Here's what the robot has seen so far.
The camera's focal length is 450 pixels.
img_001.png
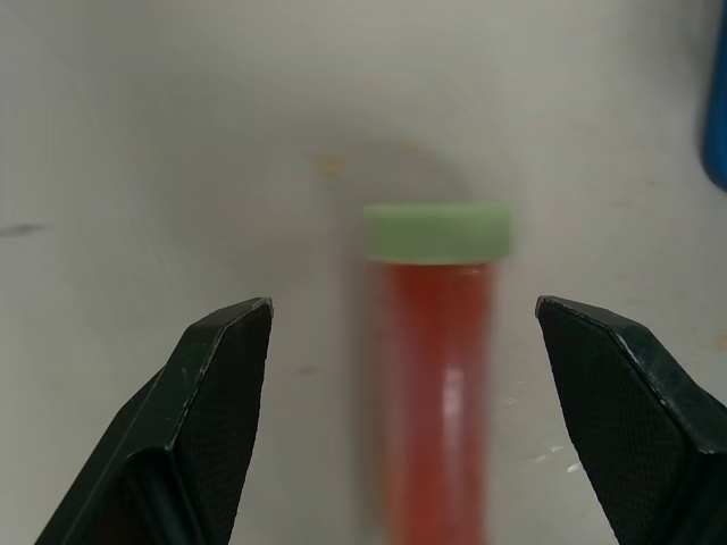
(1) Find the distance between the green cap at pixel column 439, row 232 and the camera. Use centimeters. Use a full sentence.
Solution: The green cap at pixel column 439, row 232 lies at roughly 11.0 centimeters from the camera.
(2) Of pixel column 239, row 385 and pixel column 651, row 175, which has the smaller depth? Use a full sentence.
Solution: Pixel column 239, row 385 and pixel column 651, row 175 differ in depth, and the closer of them is pixel column 239, row 385.
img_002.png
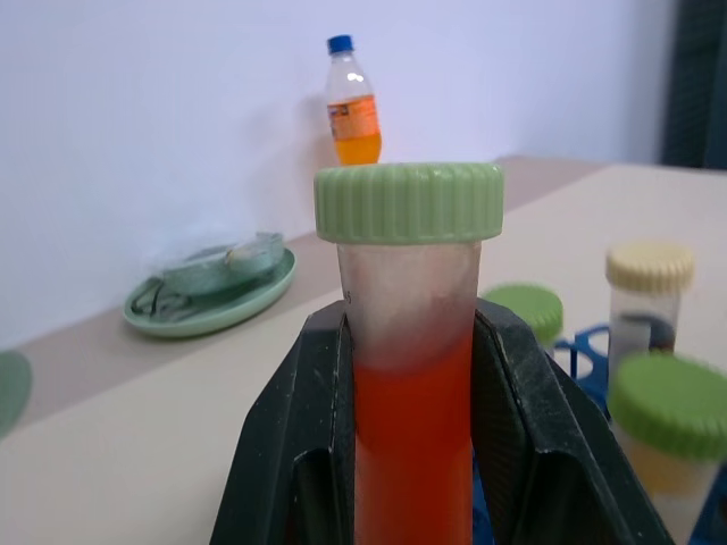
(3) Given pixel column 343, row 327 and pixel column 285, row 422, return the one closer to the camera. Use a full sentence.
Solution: Looking at pixel column 343, row 327 and pixel column 285, row 422, the camera sits closer to pixel column 285, row 422.
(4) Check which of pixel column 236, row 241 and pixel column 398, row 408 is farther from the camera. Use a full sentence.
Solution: Looking at pixel column 236, row 241 and pixel column 398, row 408, the one further back is pixel column 236, row 241.
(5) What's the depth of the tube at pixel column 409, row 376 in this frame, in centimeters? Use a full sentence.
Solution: The depth of the tube at pixel column 409, row 376 is 8.0 centimeters.
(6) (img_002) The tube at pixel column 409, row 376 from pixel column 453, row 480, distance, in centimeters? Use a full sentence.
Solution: The 3D distance between the tube at pixel column 409, row 376 and pixel column 453, row 480 comes to 2.6 centimeters.
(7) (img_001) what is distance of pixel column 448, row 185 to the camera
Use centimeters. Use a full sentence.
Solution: In camera coordinates, pixel column 448, row 185 has a depth of 12.4 centimeters.
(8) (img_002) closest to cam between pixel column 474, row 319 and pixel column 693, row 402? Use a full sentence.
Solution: Of pixel column 474, row 319 and pixel column 693, row 402, the camera is closer to pixel column 474, row 319.
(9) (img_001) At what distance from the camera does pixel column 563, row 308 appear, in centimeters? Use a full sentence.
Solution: Pixel column 563, row 308 appears at a camera distance of 8.9 centimeters.
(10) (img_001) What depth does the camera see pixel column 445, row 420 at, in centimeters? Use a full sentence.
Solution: The image puts pixel column 445, row 420 at a depth of 12.0 centimeters.
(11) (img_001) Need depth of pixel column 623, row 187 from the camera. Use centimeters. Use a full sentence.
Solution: The camera is separated from pixel column 623, row 187 by 12.6 centimeters.
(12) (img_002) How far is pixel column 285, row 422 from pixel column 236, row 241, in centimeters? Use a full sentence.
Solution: The distance from pixel column 285, row 422 to pixel column 236, row 241 is 58.2 centimeters.
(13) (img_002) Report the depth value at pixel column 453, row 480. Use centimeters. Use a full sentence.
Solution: The range from the camera to pixel column 453, row 480 is 8.8 centimeters.
